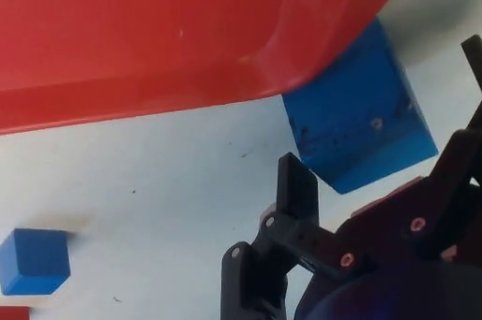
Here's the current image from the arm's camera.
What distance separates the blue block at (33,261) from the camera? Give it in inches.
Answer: 12.4 inches
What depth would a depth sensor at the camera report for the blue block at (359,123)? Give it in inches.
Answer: 8.8 inches
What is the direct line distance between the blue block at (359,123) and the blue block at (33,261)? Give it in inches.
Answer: 8.0 inches
